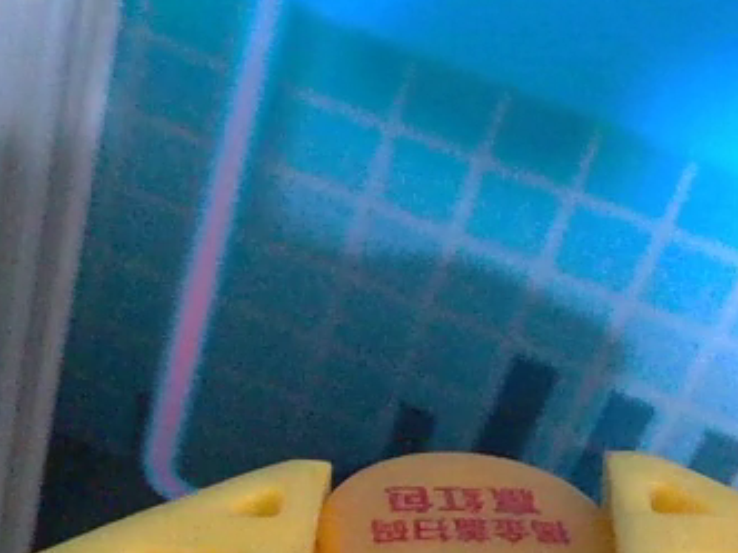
Of pixel (314,545) and pixel (732,194), which lies nearer to the camera?
Options: pixel (732,194) | pixel (314,545)
Answer:
pixel (314,545)
What's the distance between pixel (732,194) and pixel (361,161)?
Options: 62.8 centimetres | 14.3 centimetres | 30.0 centimetres
Answer:
14.3 centimetres
pixel (414,134) further than 47 centimetres from cam
Options: Yes | No
Answer:
No
How much distance separates the camera from pixel (725,300)?
Options: 16.0 centimetres | 7.8 centimetres | 33.0 centimetres | 68.0 centimetres
Answer:
33.0 centimetres
distance camera pixel (641,340)
Options: 20.9 centimetres | 12.6 centimetres | 57.7 centimetres | 34.7 centimetres
Answer:
34.7 centimetres
Between pixel (725,300) and pixel (641,340), what's the distance?
Options: 6.9 centimetres | 2.0 centimetres | 1.1 centimetres | 3.7 centimetres
Answer:
3.7 centimetres
So how far is pixel (314,545) from pixel (414,134)?
Options: 45.7 centimetres | 15.7 centimetres | 26.8 centimetres
Answer:
26.8 centimetres
